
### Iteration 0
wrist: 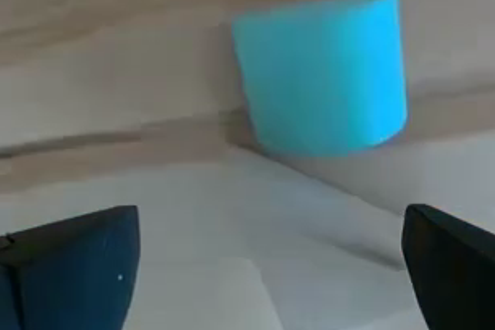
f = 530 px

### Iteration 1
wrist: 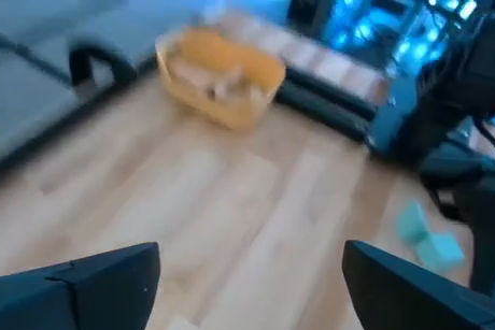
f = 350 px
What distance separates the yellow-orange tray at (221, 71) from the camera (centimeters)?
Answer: It's roughly 48.6 centimeters from the lens.
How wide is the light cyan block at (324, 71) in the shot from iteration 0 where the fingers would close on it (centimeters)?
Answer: 3.6 centimeters wide.
